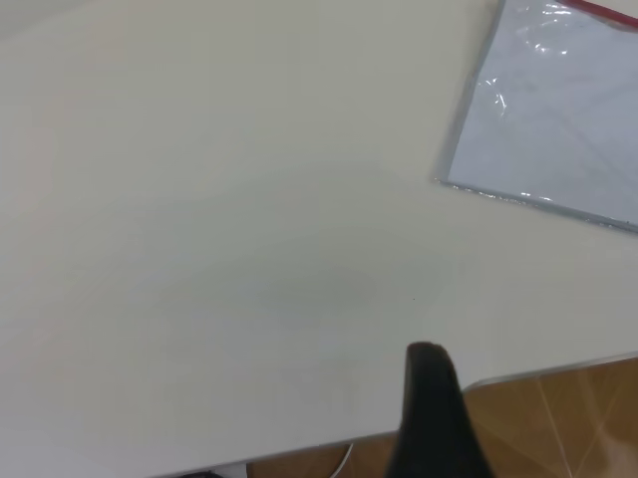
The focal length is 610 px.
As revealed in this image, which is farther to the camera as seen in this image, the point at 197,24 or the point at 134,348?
the point at 197,24

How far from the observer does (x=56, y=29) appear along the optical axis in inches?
24.81

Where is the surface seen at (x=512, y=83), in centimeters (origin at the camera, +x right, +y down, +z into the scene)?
(17.1, -15.0, 56.2)

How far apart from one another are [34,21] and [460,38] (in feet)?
1.424

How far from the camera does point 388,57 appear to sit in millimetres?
596

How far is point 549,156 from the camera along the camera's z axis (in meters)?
0.534

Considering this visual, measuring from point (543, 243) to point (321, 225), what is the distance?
0.184m

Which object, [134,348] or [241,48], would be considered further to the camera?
[241,48]

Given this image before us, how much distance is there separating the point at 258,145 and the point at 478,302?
0.240 metres

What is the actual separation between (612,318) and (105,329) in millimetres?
399

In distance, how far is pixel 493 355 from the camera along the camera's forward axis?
46.9 cm

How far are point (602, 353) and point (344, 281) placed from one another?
0.204 meters

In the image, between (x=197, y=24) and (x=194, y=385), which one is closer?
(x=194, y=385)

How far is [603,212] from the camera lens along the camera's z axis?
0.512m

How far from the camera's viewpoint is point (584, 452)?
1.127 metres

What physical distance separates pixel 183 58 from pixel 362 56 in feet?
0.577

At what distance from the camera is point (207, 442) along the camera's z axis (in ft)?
1.476

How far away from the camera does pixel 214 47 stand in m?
0.611

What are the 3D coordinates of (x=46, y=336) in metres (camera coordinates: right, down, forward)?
(-0.223, 0.072, 0.491)

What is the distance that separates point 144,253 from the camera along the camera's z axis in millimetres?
518

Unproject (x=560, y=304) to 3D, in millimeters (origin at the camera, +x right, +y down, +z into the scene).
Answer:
(185, 46, 484)
